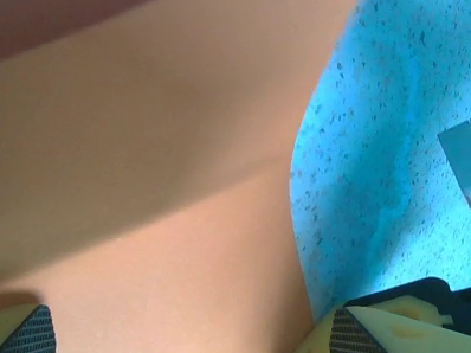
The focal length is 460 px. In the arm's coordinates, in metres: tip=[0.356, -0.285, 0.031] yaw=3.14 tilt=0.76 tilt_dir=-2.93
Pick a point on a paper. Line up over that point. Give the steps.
Paper: pixel (96, 174)
Going straight down, the gripper lands at: (132, 283)
Offset right in the picture ~ -0.009 m
Offset up in the picture ~ 0.030 m
Picture right, in the arm's axes = (cos(yaw), sin(yaw)) = (cos(3.14), sin(3.14)) = (-1.000, 0.002)
Picture up, in the arm's axes = (-sin(yaw), cos(yaw)) = (-0.002, -1.000)
Move = offset right * picture right + offset up * picture up = -0.009 * (-1.000, 0.002) + 0.030 * (-0.002, -1.000) = (0.009, -0.030) m
Target = tip + move = (0.356, -0.285) + (0.009, -0.030) = (0.365, -0.315) m
Length of the move = sqrt(0.009**2 + (-0.030)**2) = 0.031 m
Lined up before the move (within 0.02 m)? 0.031 >= 0.02, so no
